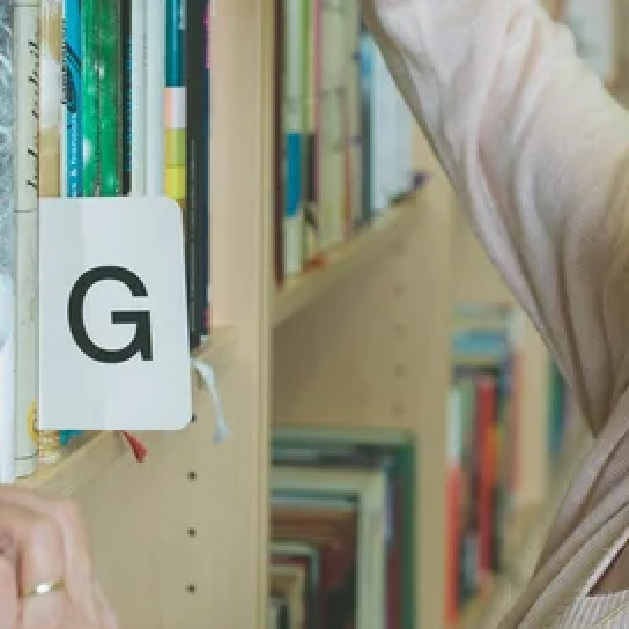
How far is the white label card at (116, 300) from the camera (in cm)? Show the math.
Edge pixels: (114, 195), (114, 432)
Actual span ≈ 11.4 cm
Span in pixels = 432 - 195 = 237 px
Focal length ≈ 2360 px
Distance = focal length · actual span / span in pixels = 2360 · 11.4 / 237 = 113.5 cm
